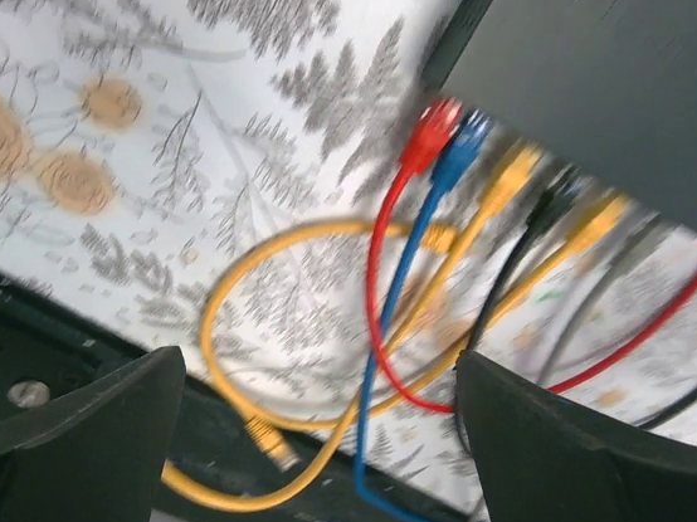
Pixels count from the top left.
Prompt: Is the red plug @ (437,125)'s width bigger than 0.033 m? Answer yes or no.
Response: no

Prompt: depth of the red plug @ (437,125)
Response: The depth is 19.5 cm.

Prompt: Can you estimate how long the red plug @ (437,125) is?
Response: I make the red plug @ (437,125) about 3.4 cm.

